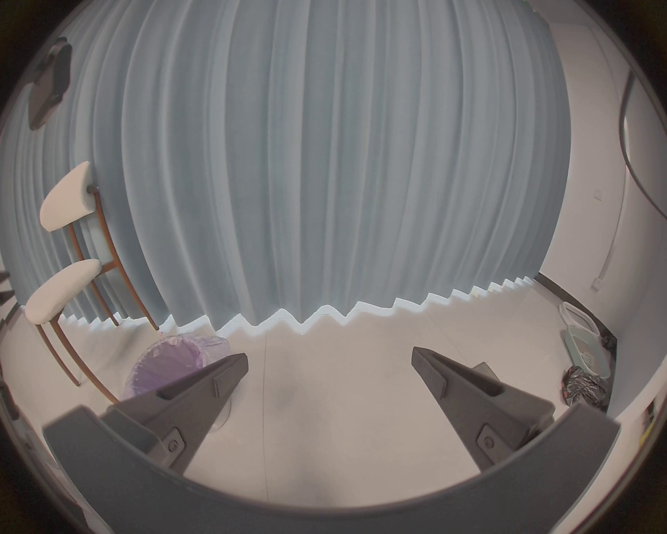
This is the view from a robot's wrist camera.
### Which one is farther, camera-wise: pixel (231, 177) or pixel (483, 183)?
Pixel (483, 183) is the more distant one.

### Give the depth of pixel (449, 156) relative to the camera. Answer in mm.
I'd say 519 millimetres.

### Is pixel (340, 283) further away from the camera than pixel (423, 300)?
no

### I'd like to know the distance between pixel (449, 156) and pixel (423, 300). Answer in mm.
669 millimetres

